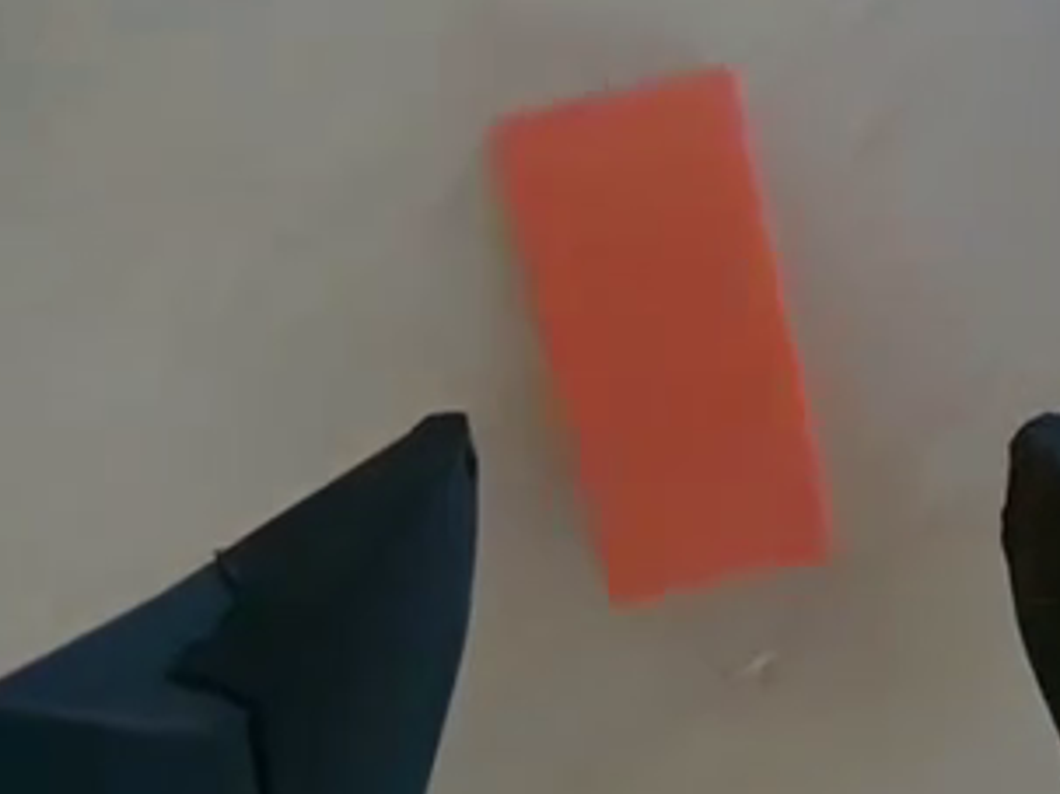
the red block located at [662, 337] width, estimated ... 3.0 cm.
the red block located at [662, 337] real-world length ... 6.2 cm.
